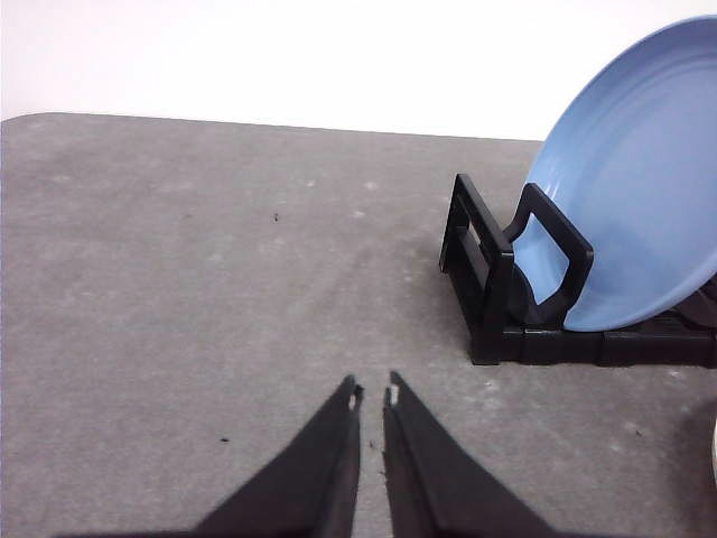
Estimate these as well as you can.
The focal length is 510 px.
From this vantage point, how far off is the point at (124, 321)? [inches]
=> approx. 12.8 inches
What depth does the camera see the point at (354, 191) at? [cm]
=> approx. 53.8 centimetres
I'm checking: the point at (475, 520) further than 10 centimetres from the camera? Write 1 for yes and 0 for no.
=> 0
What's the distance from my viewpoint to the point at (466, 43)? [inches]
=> approx. 26.4 inches
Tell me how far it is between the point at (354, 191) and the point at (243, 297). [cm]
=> approx. 22.0 centimetres
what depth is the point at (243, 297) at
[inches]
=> approx. 14.0 inches
